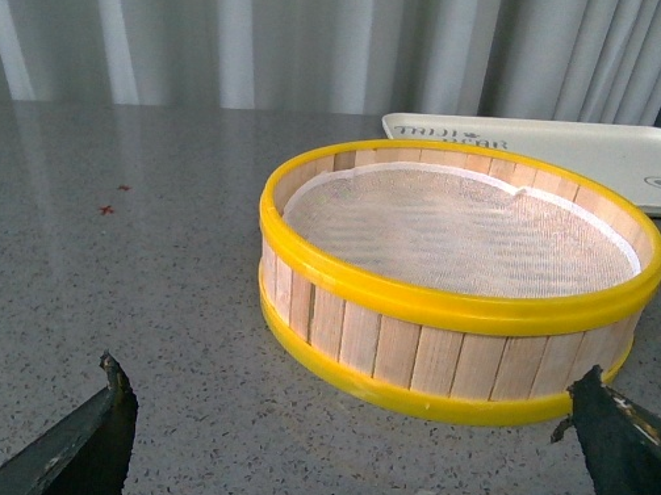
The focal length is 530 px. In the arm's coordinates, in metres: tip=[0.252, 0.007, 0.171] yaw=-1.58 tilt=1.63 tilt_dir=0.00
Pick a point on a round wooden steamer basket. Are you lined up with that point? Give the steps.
Round wooden steamer basket: at (418, 351)
Spot straight below the gripper: below the image
Gap right in the image ≈ 0.042 m
Gap up in the image ≈ 0.106 m
Image right, in the arm's axes = (cos(yaw), sin(yaw)) = (cos(-1.58), sin(-1.58)) = (-0.009, -1.000)
Image up, in the arm's axes = (-sin(yaw), cos(yaw)) = (1.000, -0.009)
Move = gap right * image right + gap up * image up = 0.042 * (-0.009, -1.000) + 0.106 * (1.000, -0.009) = (0.106, -0.043) m
Goal = tip + move = (0.252, 0.007) + (0.106, -0.043) = (0.358, -0.036) m
Length of the move = sqrt(0.106^2 + (-0.043)^2) = 0.114 m
Lined up (within 0.02 m)? 0.114 >= 0.02, so no
